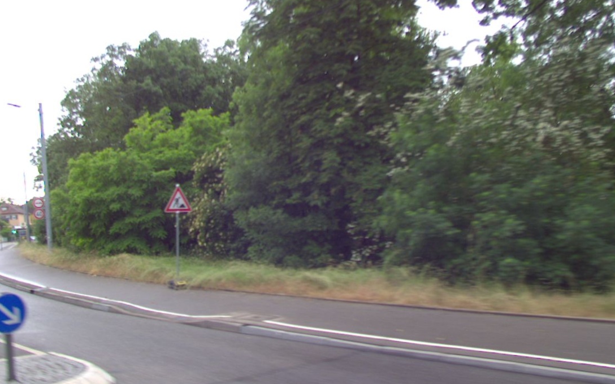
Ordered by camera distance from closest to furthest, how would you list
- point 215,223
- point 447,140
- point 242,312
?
point 242,312, point 447,140, point 215,223

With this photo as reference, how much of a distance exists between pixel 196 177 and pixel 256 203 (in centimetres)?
515

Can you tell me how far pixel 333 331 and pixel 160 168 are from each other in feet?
58.0

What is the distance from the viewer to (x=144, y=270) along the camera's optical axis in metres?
18.8

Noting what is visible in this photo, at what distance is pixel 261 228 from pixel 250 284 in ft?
13.9

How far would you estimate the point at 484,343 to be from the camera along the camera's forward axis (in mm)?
8119

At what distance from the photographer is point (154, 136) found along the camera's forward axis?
29683 mm

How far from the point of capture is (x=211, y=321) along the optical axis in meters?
10.9

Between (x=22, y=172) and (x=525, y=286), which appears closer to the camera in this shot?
(x=525, y=286)

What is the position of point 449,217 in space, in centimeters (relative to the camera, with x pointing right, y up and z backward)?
(343, -62, -1395)

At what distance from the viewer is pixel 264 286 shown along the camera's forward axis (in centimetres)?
1467

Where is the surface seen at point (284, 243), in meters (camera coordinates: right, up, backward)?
(-0.80, -1.72, -19.14)

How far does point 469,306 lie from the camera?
424 inches

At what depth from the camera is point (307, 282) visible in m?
13.9

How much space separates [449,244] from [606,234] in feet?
11.0

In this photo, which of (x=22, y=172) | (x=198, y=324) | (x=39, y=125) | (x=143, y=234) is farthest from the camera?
(x=22, y=172)

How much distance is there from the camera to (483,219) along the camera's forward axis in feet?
49.1

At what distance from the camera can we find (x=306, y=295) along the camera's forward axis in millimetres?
13526

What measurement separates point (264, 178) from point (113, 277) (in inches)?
269

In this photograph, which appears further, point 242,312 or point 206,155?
point 206,155

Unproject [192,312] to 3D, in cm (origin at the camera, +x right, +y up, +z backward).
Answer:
(-265, -267, -1265)

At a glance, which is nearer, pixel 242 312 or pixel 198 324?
pixel 198 324

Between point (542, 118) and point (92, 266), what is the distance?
17481 millimetres
